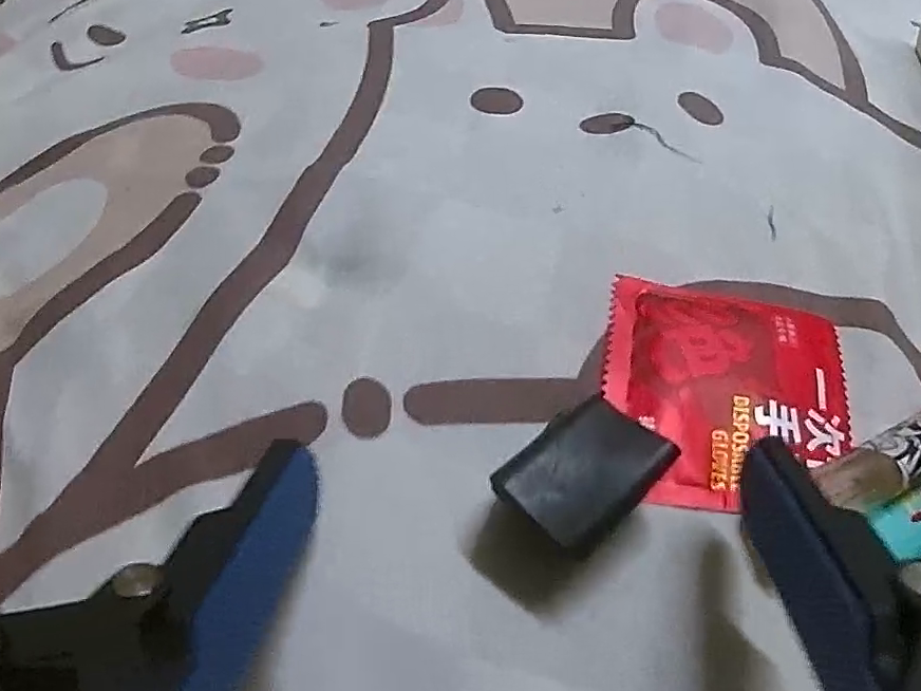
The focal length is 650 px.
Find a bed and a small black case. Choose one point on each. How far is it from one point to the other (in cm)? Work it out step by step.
Bed: at (213, 207), depth: about 18.5 cm
Small black case: at (583, 479), depth: about 11.3 cm
Gap across the image: about 12.1 cm
Depth gap = 18.5 - 11.3 = 7.2 cm
Straight-line distance = sqrt(gap across the image^2 + depth gap^2) = sqrt(12.1^2 + 7.2^2) = 14.1 cm
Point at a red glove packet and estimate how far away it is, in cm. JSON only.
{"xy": [710, 387], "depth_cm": 14.8}
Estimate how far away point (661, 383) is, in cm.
14.9
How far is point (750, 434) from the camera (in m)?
0.140
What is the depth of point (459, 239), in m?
0.183
